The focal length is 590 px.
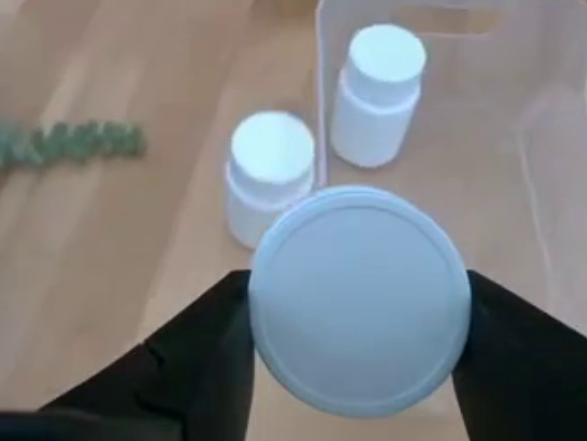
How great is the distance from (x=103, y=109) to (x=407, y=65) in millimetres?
172

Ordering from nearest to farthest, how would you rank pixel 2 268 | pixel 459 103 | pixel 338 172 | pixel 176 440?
pixel 176 440 → pixel 2 268 → pixel 338 172 → pixel 459 103

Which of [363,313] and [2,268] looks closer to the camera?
[363,313]

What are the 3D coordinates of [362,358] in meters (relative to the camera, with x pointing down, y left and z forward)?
(0.022, -0.011, 0.093)

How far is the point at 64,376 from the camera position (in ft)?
0.859

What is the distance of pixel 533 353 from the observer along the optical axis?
73 mm

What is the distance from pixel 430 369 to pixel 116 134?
0.257 meters

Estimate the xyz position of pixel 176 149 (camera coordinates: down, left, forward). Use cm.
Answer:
(-4.0, 6.5, 32.1)

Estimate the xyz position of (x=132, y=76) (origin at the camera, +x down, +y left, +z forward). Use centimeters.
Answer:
(-8.5, 9.5, 34.0)

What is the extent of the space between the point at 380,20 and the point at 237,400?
0.807 feet

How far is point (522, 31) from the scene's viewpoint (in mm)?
314

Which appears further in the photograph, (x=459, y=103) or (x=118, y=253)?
(x=459, y=103)

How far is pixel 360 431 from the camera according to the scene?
0.264 m

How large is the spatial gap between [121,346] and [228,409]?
206mm

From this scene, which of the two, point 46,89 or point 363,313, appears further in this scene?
point 46,89

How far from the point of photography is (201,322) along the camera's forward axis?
81 millimetres

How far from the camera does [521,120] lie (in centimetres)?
35.2

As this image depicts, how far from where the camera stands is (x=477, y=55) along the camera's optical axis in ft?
1.069

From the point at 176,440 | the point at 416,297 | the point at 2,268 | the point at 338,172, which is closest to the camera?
the point at 176,440

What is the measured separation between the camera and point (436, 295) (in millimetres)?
93

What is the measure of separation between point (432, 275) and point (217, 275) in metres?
0.207

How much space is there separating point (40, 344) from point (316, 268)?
216mm

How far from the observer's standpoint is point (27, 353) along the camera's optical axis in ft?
0.868
